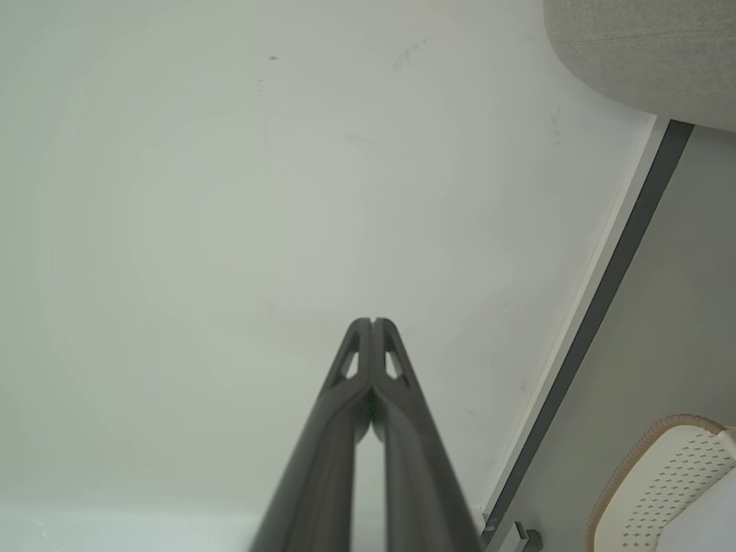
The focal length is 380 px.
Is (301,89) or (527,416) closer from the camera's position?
(301,89)

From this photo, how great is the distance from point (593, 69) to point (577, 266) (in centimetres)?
39.9

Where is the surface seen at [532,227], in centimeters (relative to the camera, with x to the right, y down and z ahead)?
(26.3, -7.9, 59.8)

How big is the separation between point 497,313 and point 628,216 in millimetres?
258

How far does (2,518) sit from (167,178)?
1120 mm

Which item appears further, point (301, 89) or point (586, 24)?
point (301, 89)

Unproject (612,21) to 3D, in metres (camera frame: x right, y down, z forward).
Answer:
(0.167, -0.174, 0.253)

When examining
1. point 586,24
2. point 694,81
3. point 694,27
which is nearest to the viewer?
point 694,27

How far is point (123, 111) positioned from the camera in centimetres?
49.9

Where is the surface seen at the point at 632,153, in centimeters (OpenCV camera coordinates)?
(39.6, -18.4, 55.2)

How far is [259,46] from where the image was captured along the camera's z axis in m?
0.47

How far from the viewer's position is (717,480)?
15.98 inches

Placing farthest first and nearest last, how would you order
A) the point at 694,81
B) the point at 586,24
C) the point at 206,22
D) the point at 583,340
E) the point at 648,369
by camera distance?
the point at 583,340 → the point at 648,369 → the point at 206,22 → the point at 586,24 → the point at 694,81

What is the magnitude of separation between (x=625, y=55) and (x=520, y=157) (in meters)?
0.29

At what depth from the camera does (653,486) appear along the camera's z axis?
426mm

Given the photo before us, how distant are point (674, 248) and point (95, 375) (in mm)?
1029

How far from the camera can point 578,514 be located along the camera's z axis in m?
0.69

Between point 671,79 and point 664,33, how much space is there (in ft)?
0.11

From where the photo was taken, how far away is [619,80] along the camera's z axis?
0.963 feet

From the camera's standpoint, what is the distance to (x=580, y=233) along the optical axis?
1.993ft

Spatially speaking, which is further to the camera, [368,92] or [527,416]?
[527,416]

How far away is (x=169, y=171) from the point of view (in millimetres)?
536

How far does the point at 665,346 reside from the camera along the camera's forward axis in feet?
1.79
